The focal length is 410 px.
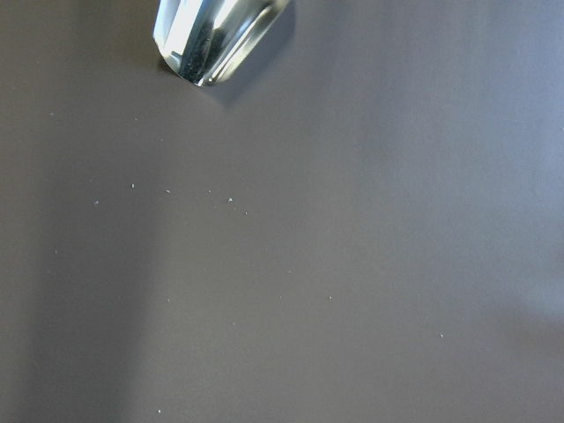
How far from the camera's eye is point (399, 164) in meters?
0.363

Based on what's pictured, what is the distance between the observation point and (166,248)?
0.343m

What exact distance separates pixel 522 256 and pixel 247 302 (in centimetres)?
25.6

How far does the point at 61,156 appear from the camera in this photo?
33.3 centimetres

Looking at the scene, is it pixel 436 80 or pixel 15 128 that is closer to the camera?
pixel 15 128

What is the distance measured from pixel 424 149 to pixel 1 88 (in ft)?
1.176

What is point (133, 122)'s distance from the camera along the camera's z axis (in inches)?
13.33

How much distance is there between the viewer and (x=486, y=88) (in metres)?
0.370

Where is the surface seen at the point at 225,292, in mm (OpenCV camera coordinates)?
(-50, 70, 349)

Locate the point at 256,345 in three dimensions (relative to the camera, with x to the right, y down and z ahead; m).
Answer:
(-0.023, 0.117, 0.353)

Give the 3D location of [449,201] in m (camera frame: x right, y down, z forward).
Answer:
(0.151, -0.008, 0.369)

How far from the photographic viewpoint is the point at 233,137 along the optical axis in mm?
347

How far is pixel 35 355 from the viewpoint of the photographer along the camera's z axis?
33.4 cm

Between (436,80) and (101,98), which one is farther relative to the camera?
(436,80)

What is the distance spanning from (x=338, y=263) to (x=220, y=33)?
0.215 meters

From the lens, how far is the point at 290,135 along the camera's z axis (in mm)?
352

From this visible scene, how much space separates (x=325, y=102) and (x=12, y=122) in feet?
0.846

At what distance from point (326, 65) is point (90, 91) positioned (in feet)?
0.653

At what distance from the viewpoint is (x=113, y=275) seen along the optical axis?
339mm

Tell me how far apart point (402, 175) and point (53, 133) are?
11.70 inches
